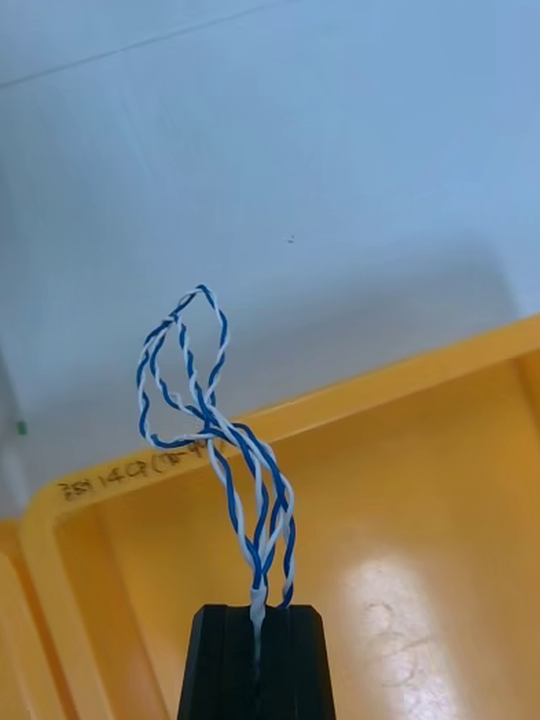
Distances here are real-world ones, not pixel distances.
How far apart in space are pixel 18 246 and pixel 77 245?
0.111ft

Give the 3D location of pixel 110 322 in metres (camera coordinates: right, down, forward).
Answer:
(-0.093, -0.022, 0.315)

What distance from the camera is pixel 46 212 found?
0.313 metres

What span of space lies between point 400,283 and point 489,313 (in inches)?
2.34

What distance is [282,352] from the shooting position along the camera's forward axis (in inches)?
12.79

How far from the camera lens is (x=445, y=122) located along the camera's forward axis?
337 mm

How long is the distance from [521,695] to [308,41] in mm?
421

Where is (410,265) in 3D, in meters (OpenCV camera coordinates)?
(0.086, -0.058, 0.333)

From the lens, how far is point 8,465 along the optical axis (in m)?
0.309

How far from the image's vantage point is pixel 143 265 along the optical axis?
31.8 centimetres

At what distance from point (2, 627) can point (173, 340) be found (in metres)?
0.167

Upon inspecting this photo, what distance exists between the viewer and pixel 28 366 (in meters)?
0.310

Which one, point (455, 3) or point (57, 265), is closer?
point (57, 265)

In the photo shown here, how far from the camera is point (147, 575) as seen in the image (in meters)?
0.312

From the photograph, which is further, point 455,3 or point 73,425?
point 455,3

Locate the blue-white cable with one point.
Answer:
[261,543]

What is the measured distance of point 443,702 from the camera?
12.84 inches
